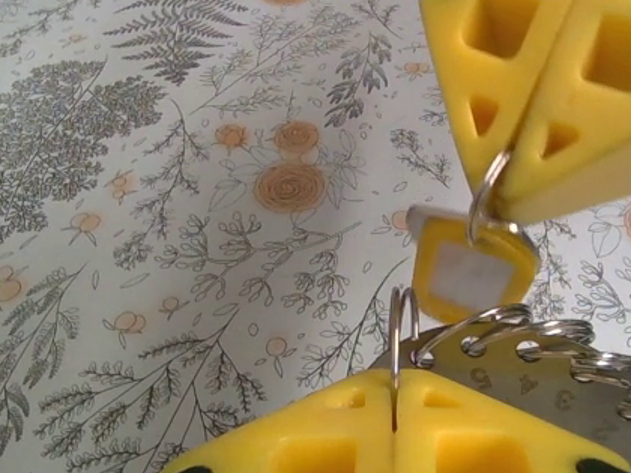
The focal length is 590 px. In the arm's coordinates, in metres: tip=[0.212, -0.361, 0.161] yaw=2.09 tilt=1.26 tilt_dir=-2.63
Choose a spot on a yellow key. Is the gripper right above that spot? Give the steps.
Yellow key: at (467, 269)
Going straight down, the gripper lands: below the image
Offset right in the image ≈ 0.014 m
Offset up in the image ≈ 0.022 m
Image right, in the arm's axes = (cos(yaw), sin(yaw)) = (cos(2.09), sin(2.09)) = (-0.496, 0.868)
Image up, in the arm's axes = (-sin(yaw), cos(yaw)) = (-0.868, -0.496)
Move = offset right × image right + offset up × image up = 0.014 × (-0.496, 0.868) + 0.022 × (-0.868, -0.496) = (-0.026, 0.001) m
Target = tip + move = (0.212, -0.361) + (-0.026, 0.001) = (0.186, -0.360) m
Length of the move = √((-0.026)² + 0.001²) = 0.026 m
Lined up (within 0.02 m)? 0.026 ≥ 0.02, so no
